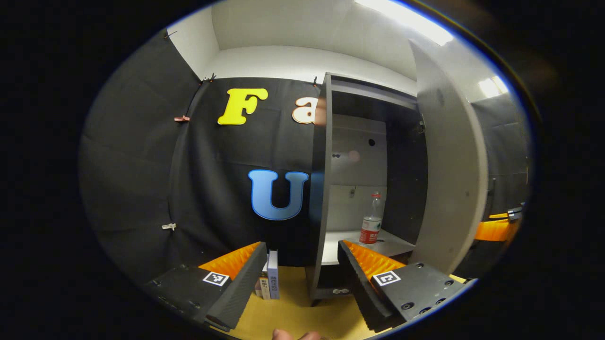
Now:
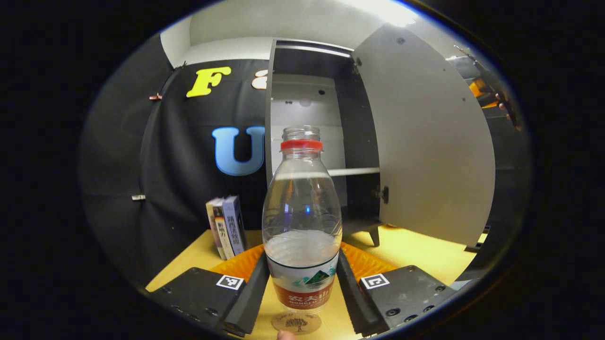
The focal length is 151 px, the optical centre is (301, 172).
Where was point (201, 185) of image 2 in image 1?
[235, 224]
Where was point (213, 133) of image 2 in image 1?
[250, 174]
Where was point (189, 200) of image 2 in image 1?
[222, 236]
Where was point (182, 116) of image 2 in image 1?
[214, 146]
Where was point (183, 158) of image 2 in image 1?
[216, 195]
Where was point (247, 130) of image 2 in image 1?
[287, 175]
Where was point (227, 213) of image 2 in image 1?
[271, 275]
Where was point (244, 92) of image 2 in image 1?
[283, 126]
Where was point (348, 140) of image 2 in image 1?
[389, 201]
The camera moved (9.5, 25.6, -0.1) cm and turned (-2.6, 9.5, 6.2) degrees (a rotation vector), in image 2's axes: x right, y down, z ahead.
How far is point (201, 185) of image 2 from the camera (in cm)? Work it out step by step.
In image 1: (235, 224)
Lens distortion: too large to triangulate
Depth by eye ≈ 68.8 cm
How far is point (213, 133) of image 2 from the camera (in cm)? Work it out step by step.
In image 1: (250, 174)
Lens distortion: too large to triangulate
Depth by eye ≈ 70.8 cm
